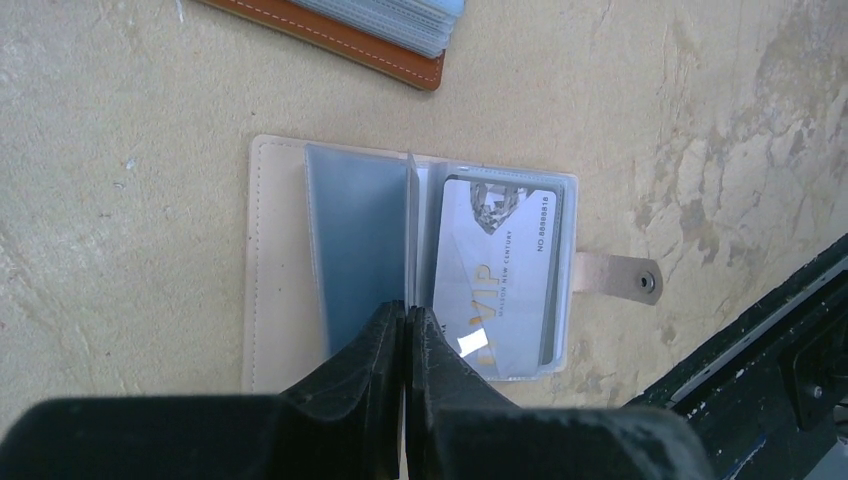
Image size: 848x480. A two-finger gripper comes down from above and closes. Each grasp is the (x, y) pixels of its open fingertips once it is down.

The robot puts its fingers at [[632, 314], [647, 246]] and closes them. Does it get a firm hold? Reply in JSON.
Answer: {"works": true}

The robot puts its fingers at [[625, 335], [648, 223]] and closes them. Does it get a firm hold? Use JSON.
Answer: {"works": true}

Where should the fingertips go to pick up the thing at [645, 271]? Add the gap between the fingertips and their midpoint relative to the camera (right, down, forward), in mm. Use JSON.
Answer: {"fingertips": [[631, 319], [646, 240]], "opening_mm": 47, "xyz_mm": [124, 23, 254]}

